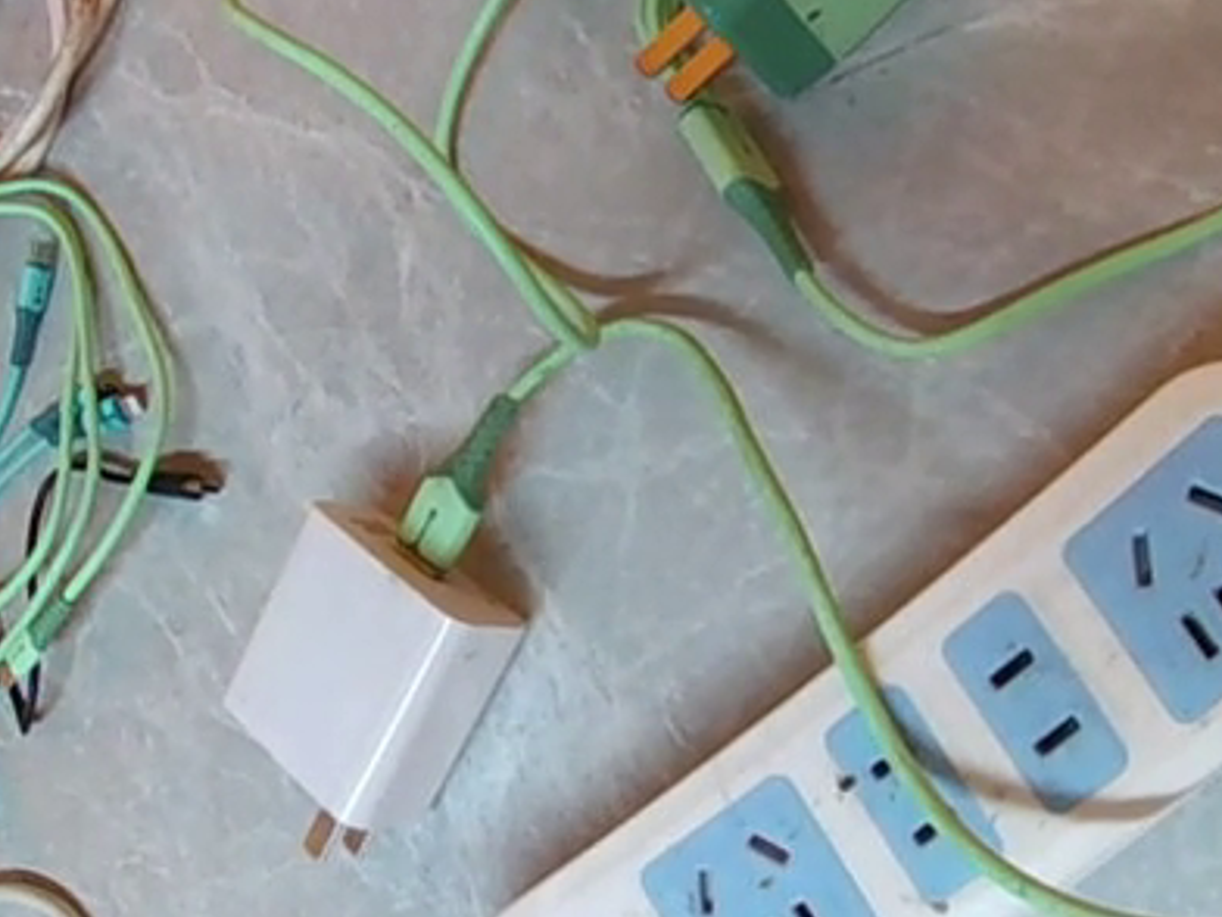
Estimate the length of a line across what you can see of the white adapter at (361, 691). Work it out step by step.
Real size ~ 5.1 cm
Opposite edges: (254, 633), (462, 746)
Size in the image = sqrt((462 - 254)**2 + (746 - 633)**2) = 237 px
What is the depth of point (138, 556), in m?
0.345
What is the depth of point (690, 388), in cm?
26.0
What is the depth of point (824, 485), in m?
0.241
